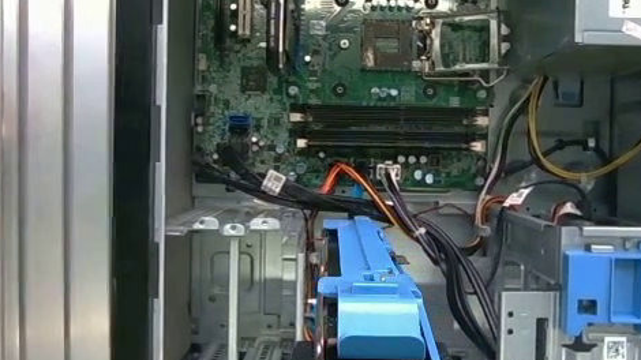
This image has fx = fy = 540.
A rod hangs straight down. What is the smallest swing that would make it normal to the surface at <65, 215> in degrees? 0
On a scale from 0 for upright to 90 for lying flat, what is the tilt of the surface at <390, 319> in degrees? 35
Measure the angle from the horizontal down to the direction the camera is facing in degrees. 86
